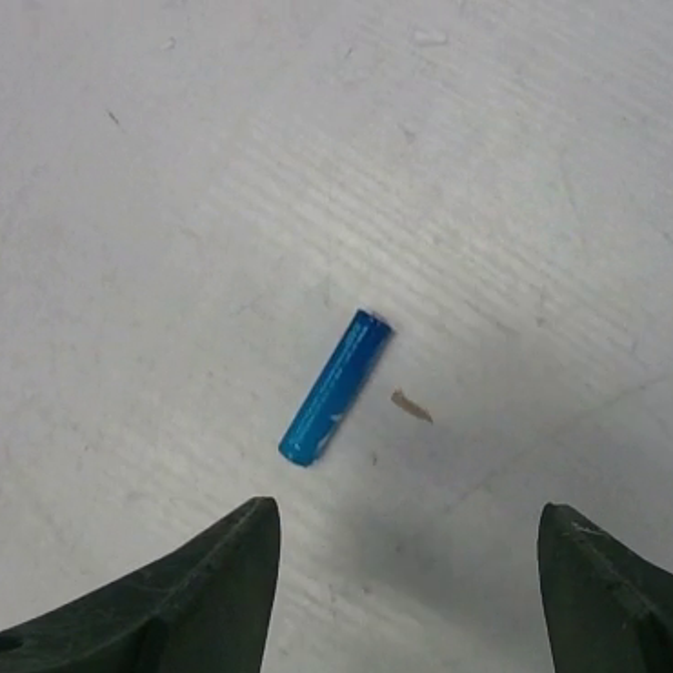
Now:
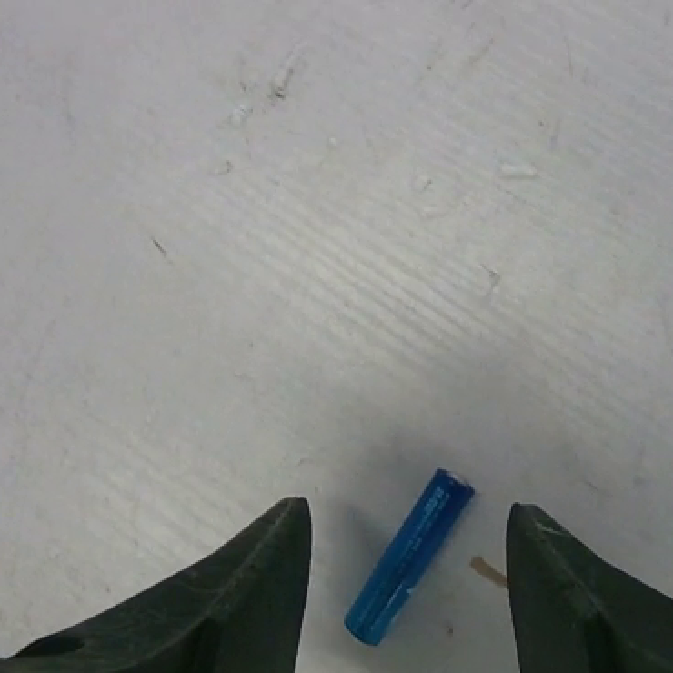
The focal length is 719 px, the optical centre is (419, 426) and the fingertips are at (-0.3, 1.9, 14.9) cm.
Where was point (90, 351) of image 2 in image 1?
[56, 214]
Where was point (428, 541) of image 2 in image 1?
[349, 372]
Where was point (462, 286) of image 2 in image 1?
[381, 145]
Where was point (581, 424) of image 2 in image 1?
[489, 270]
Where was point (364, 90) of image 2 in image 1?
out of view
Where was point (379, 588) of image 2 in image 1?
[308, 414]
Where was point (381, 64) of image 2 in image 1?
out of view
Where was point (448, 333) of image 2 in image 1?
[368, 189]
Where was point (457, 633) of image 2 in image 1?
[380, 462]
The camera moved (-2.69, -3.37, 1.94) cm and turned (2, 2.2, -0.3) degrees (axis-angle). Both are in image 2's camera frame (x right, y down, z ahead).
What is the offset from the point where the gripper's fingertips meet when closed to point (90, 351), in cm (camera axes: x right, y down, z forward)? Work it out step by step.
Same point in image 1: (56, 214)
Lens distortion: small
With the camera's turn undone = (56, 214) rotated by (-2, -2.2, 0.3) degrees = (26, 235)
Disparity in y = 235 - 351 = -116 px
Pixels from centre = 235 - 426 = -191 px
Depth = (focal length × move down - pixels from centre × move ahead) / disparity = (719 × (-3.37) - (-191) × 1.94) / (-116) = (-2423.03 - (-370.54)) / (-116) = -2052.49 / (-116) = 17.7 cm
Right of the camera = (x - centre x) × depth / focal length = (90 - 419) × 17.7 / 719 = -8.1 cm
Down from the camera = (y - centre y) × depth / focal length = (351 - 426) × 17.7 / 719 = -1.8 cm
From the fingertips = (right, down, depth) - fingertips = (-8.1, -1.8, 17.7) - (-0.3, 1.9, 14.9) = (-7.8, -3.7, 2.8) cm
Between the fingers? no
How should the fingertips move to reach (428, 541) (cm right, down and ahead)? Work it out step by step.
Same point in image 1: (349, 372)
Lens distortion: small
With the camera's turn undone = (349, 372) rotated by (-2, -2.2, 0.3) degrees = (321, 397)
Disparity in y = 397 - 541 = -144 px
Pixels from centre = 397 - 426 = -29 px
Depth = (focal length × move down - pixels from centre × move ahead) / disparity = (719 × (-3.37) - (-29) × 1.94) / (-144) = (-2423.03 - (-56.26)) / (-144) = -2366.77 / (-144) = 16.4 cm
Right of the camera = (x - centre x) × depth / focal length = (428 - 419) × 16.4 / 719 = 0.2 cm
Down from the camera = (y - centre y) × depth / focal length = (541 - 426) × 16.4 / 719 = 2.6 cm
From the fingertips = (right, down, depth) - fingertips = (0.2, 2.6, 16.4) - (-0.3, 1.9, 14.9) = (0.5, 0.7, 1.5) cm
Between the fingers? maybe
